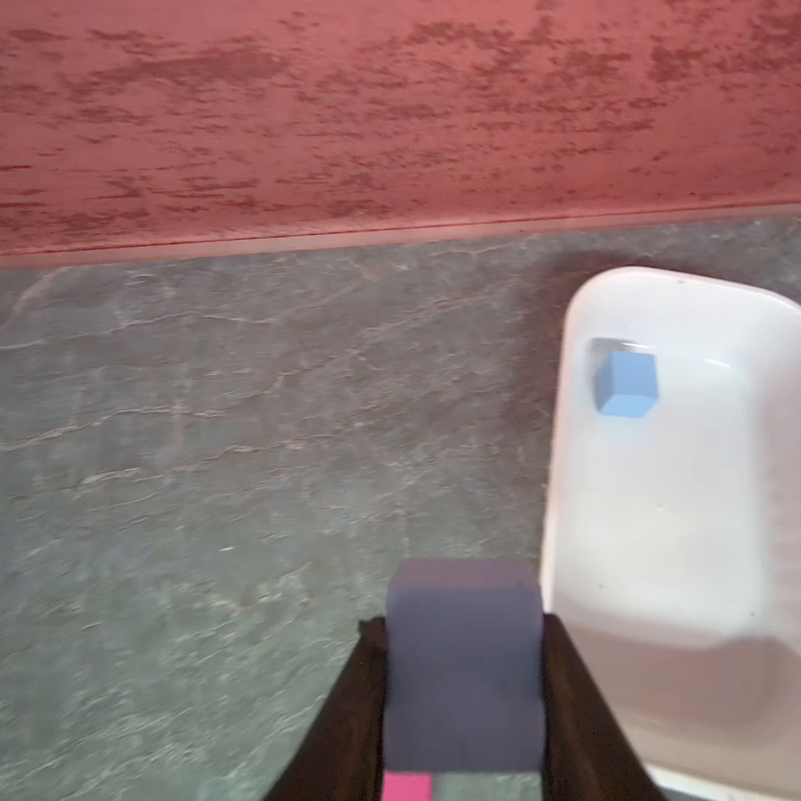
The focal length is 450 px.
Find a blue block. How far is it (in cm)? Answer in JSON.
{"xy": [625, 385], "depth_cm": 28.7}
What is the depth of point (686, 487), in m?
0.293
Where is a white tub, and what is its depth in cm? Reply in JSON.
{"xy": [718, 574], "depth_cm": 27.3}
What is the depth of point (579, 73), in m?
0.290
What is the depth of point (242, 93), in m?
0.273
